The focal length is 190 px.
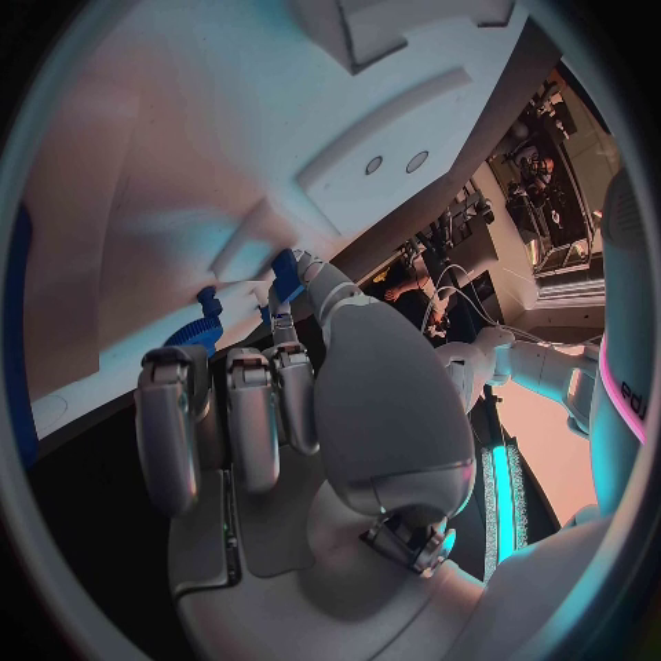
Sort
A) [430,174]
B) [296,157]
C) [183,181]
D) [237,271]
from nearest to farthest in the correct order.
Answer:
[183,181] → [296,157] → [237,271] → [430,174]

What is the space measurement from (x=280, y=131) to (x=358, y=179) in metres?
0.060

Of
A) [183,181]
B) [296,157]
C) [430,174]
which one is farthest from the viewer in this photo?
[430,174]

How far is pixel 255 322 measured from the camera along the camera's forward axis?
27.7 cm

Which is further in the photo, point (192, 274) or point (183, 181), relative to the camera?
point (192, 274)

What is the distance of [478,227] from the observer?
3.433 ft

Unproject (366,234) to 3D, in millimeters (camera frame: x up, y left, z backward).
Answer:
(110, -58, -245)

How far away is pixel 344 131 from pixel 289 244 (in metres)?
0.072

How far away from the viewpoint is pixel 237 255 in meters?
0.094

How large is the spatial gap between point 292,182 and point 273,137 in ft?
0.093

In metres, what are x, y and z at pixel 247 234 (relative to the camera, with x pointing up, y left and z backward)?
(0.041, 0.041, -0.087)

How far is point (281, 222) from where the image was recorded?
98 mm

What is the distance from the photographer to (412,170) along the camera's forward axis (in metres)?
0.119

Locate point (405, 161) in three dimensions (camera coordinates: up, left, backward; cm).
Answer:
(9.6, -5.6, -10.3)

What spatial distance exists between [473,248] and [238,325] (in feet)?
5.172

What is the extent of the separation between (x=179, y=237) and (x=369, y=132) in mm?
95

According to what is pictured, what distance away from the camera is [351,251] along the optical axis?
0.277 meters

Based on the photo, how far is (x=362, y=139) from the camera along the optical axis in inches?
2.77

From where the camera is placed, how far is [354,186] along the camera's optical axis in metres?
0.103

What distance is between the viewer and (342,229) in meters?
0.155

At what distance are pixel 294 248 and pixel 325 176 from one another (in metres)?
0.060

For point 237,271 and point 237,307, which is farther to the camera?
point 237,307

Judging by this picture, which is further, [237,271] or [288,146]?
[237,271]
